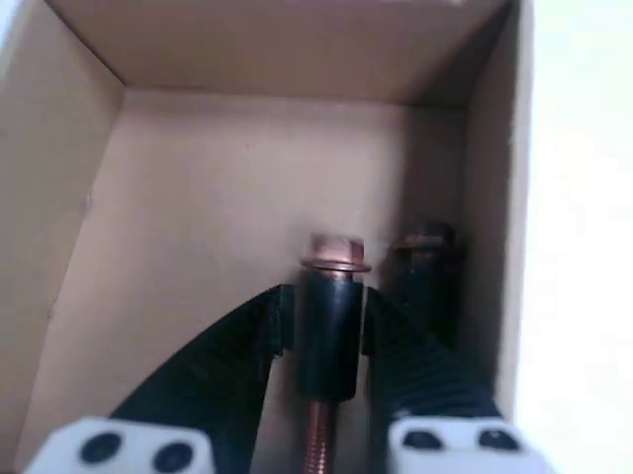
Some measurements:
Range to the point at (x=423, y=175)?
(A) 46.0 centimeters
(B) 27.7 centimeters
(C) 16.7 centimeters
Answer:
C
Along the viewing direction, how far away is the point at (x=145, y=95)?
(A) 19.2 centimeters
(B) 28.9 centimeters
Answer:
A
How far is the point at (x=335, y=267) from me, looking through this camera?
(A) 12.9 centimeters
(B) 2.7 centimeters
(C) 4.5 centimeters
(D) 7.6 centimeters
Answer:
A
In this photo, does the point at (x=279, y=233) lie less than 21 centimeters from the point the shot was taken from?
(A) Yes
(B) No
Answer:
A
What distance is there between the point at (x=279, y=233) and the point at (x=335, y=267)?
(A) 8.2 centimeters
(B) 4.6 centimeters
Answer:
B
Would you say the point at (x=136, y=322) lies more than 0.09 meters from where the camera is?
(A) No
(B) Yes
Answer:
B
